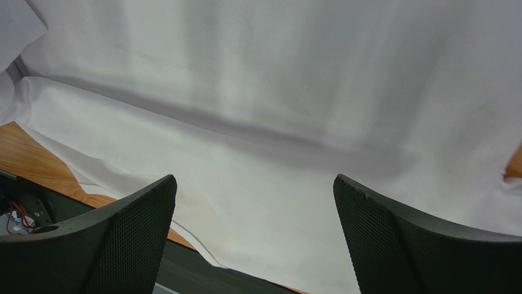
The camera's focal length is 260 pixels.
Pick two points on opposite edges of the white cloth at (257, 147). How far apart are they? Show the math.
Physical size ≈ 42.8 cm
Edges: (45, 147), (516, 147)
Size in pixels = 516 - 45 = 471 px
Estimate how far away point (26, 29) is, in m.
0.222
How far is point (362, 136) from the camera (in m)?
0.170
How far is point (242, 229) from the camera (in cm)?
26.5
